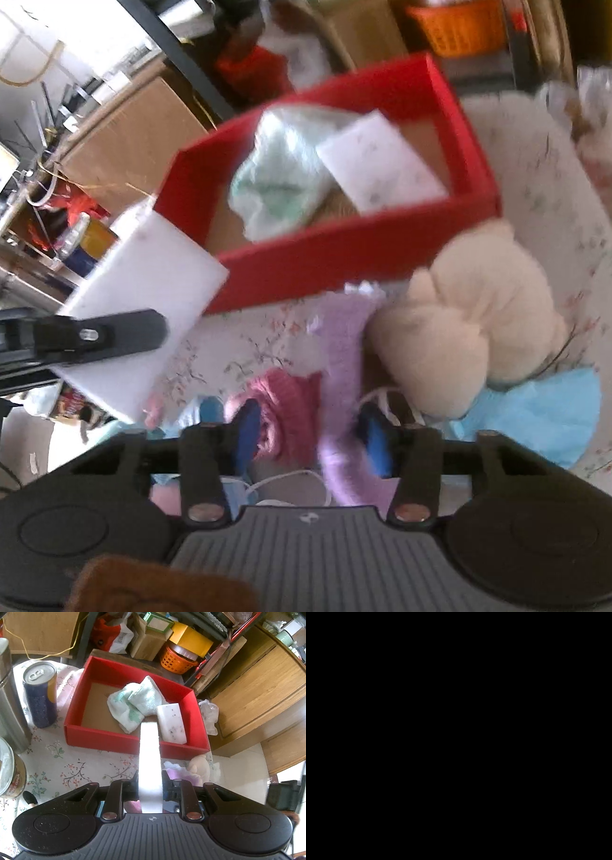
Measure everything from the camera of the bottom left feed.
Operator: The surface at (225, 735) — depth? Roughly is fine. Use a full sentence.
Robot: From where the picture was taken, the surface at (225, 735) is about 71 cm away.
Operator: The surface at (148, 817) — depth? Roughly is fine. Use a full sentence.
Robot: From where the picture was taken, the surface at (148, 817) is about 6 cm away.
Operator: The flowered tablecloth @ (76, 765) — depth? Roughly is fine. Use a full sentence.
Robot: From where the picture was taken, the flowered tablecloth @ (76, 765) is about 21 cm away.
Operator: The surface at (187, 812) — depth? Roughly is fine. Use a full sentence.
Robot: From where the picture was taken, the surface at (187, 812) is about 6 cm away.
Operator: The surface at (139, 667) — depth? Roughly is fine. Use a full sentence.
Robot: From where the picture was taken, the surface at (139, 667) is about 43 cm away.
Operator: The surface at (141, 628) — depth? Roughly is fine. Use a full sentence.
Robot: From where the picture was taken, the surface at (141, 628) is about 49 cm away.
